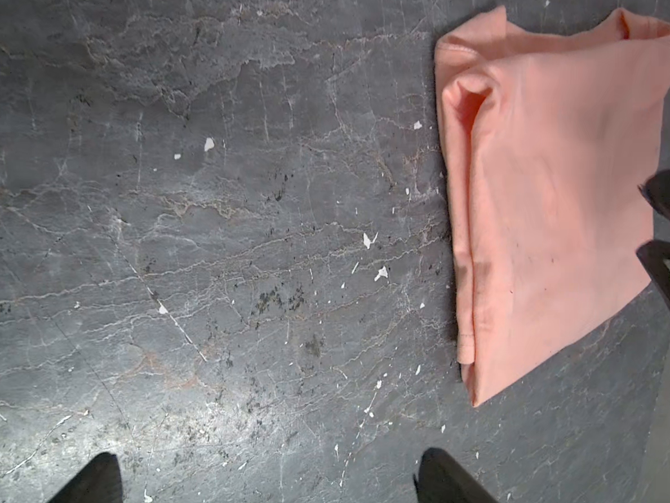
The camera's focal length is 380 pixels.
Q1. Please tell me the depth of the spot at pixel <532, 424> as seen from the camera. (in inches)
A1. I'd say 15.3 in.

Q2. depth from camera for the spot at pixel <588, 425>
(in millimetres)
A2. I'd estimate 459 mm.

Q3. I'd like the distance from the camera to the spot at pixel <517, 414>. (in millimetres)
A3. 371 mm from the camera.

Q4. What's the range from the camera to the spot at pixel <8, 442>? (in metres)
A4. 0.138 m, roughly.

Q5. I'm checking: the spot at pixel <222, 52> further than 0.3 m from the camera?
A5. nope

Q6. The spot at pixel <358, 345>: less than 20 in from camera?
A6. yep

